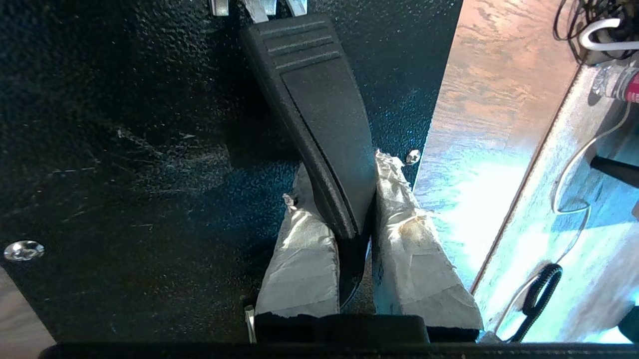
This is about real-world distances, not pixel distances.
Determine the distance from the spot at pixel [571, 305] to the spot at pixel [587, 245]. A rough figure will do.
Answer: Around 409 millimeters.
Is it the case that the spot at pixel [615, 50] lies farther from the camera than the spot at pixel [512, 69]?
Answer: Yep.
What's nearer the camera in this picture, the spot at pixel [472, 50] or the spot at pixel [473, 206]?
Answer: The spot at pixel [472, 50].
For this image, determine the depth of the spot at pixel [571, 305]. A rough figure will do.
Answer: Around 1378 millimeters.
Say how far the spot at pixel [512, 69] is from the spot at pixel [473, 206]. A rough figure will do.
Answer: Around 272 millimeters.
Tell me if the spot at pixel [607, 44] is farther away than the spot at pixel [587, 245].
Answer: Nope.
